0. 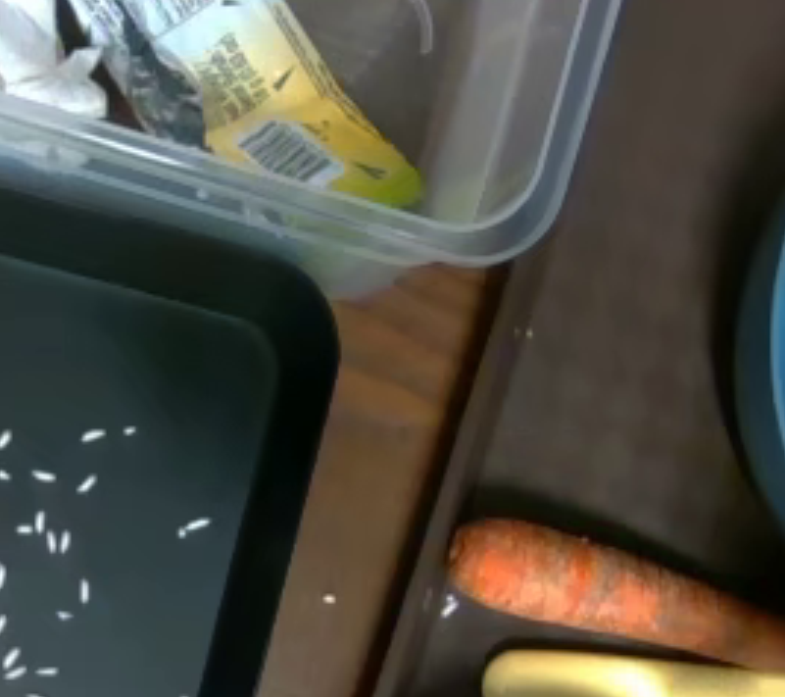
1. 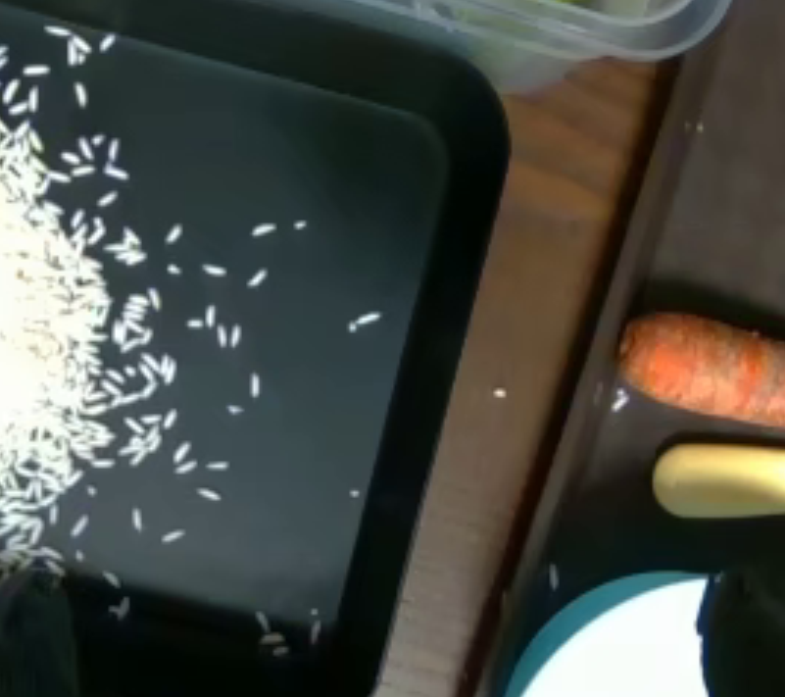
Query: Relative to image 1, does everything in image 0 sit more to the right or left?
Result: Left
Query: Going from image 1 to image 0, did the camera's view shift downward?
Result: No
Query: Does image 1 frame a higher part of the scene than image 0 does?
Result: No
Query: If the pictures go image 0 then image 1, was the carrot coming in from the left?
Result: Yes
